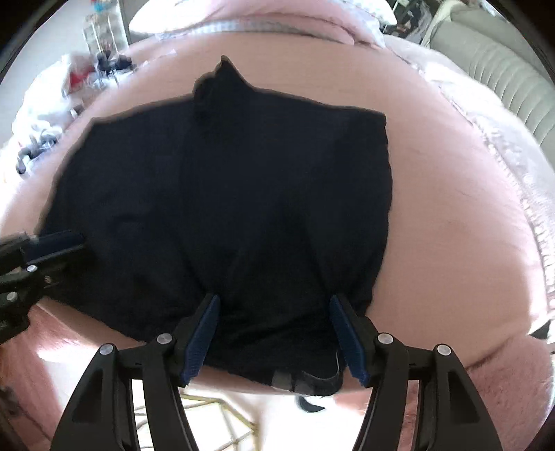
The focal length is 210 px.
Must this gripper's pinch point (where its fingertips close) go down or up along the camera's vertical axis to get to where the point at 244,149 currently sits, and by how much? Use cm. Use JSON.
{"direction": "up", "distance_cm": 10.7}

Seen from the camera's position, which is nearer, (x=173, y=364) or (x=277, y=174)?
(x=173, y=364)

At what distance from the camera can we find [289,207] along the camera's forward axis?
0.137 metres

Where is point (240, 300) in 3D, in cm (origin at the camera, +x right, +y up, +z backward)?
(-2.1, -3.5, -12.3)

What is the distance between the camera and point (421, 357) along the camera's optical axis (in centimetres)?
6.2

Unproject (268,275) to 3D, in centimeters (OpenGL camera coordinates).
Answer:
(-0.5, -2.1, -12.8)

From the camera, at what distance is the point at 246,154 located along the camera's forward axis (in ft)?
0.500

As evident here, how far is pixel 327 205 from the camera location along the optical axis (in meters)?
0.140

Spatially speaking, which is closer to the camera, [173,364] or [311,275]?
[173,364]

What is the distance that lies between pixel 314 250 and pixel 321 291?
2.5cm

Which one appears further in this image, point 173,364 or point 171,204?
point 171,204

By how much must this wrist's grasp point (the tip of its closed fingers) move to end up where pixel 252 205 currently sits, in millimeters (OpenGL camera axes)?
(-17, 60, -10)

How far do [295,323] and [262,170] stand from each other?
105 mm

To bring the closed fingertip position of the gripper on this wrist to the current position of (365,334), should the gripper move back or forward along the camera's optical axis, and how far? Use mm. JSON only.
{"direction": "back", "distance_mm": 51}

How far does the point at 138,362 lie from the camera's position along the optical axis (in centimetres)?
6.0

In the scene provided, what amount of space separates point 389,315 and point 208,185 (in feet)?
0.522

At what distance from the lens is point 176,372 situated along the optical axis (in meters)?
0.061

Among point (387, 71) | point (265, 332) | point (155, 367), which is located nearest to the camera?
point (155, 367)

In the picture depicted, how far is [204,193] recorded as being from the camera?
0.144m

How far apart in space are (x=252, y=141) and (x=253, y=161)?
2.0 cm

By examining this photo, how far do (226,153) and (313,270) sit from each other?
0.108m

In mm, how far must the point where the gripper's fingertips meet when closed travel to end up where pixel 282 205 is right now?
60

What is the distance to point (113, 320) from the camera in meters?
0.119

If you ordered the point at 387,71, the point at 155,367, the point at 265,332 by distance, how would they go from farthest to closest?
the point at 387,71
the point at 265,332
the point at 155,367

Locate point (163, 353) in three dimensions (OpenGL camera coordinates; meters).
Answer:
(-0.042, -0.042, -0.064)

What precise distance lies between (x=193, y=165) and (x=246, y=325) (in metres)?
0.122

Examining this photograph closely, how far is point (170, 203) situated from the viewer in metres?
0.143
